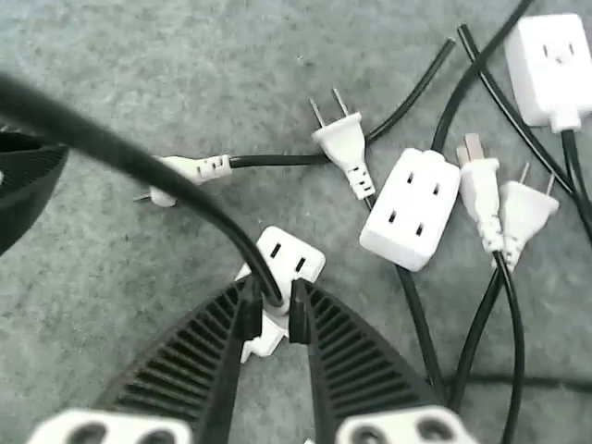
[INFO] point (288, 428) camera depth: 18.7 centimetres.
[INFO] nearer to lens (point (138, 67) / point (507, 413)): Point (507, 413).
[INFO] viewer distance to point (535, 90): 19.6 centimetres.
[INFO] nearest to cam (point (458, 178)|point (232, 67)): Point (458, 178).
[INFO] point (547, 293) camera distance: 19.2 centimetres.
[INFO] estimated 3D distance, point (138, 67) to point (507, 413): 24.5 centimetres.
